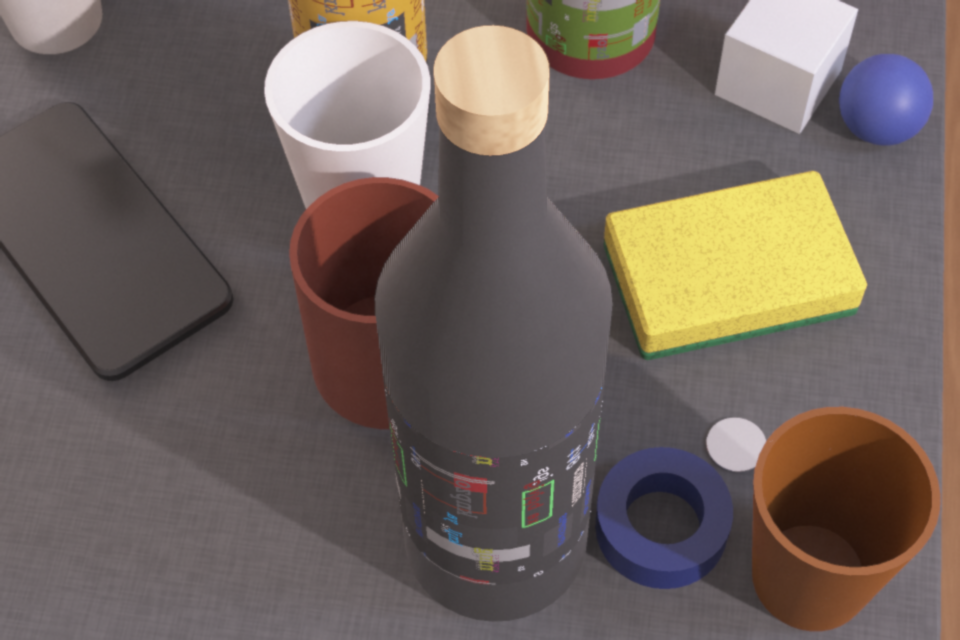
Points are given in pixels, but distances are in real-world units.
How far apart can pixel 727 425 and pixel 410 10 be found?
0.227 metres

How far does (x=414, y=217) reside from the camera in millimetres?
688

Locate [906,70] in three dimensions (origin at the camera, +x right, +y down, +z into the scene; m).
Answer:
(0.196, -0.115, 0.760)

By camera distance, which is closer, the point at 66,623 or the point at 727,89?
the point at 66,623

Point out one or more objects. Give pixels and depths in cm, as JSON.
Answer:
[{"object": "phone", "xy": [100, 245], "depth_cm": 75.6}]

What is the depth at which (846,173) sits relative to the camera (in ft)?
2.566

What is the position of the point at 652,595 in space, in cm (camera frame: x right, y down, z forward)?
(7.0, 11.2, 67.5)

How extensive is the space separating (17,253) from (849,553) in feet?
1.284

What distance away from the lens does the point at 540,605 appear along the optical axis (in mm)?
666

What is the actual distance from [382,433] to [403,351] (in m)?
0.205

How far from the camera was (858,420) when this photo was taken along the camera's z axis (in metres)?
0.623

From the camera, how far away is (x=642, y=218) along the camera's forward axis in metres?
0.740

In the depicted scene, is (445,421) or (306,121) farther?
(306,121)

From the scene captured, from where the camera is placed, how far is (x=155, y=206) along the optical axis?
2.516 feet

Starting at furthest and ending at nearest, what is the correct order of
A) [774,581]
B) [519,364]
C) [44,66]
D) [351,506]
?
1. [44,66]
2. [351,506]
3. [774,581]
4. [519,364]

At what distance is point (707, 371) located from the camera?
728mm

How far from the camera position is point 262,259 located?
2.497 ft

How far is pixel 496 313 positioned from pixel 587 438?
3.69 inches
